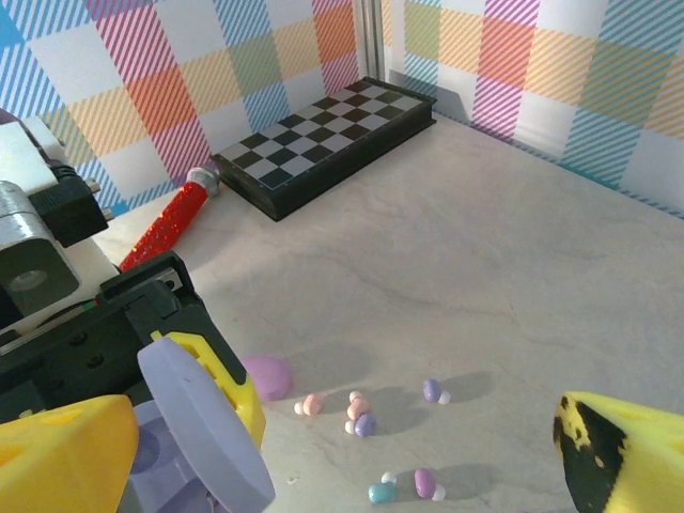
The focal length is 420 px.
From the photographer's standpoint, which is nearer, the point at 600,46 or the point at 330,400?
the point at 330,400

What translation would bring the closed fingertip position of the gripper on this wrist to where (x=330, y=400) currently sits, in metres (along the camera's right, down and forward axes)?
(-0.007, 0.103, 0.315)

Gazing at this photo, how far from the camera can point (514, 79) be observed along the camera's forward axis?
631 mm

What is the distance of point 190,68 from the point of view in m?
0.675

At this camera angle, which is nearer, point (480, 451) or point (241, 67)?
point (480, 451)

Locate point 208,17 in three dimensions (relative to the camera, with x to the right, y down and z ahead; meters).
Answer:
(-0.200, -0.376, 0.652)

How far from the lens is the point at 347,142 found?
2.158 ft

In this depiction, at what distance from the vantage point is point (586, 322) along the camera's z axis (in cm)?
43.0

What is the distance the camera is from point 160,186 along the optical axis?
29.48 inches

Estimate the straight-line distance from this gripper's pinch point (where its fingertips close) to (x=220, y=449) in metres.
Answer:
0.043

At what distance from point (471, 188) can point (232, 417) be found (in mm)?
543

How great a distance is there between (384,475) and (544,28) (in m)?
0.585

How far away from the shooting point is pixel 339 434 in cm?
38.3

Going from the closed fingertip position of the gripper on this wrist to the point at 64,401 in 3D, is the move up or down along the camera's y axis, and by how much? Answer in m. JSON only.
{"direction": "down", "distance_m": 0.022}

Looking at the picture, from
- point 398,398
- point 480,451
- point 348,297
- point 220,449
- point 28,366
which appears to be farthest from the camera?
point 348,297

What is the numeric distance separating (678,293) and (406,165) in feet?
1.263

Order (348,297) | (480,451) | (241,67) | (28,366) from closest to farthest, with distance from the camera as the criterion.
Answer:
(28,366)
(480,451)
(348,297)
(241,67)

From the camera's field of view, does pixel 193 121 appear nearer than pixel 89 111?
No

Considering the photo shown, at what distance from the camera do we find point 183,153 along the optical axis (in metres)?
0.741

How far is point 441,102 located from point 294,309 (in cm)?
51.2

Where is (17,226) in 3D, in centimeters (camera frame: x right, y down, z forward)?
(-8.7, -0.9, 11.4)

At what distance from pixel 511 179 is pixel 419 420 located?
1.279 ft

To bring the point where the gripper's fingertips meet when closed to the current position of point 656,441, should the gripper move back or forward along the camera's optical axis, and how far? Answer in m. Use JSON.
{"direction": "back", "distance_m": 0.026}

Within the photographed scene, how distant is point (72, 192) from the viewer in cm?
13.1

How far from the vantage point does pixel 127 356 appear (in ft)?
0.582

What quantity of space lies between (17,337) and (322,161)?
50.9 centimetres

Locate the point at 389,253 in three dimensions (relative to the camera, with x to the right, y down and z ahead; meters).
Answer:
(0.067, -0.005, 0.535)
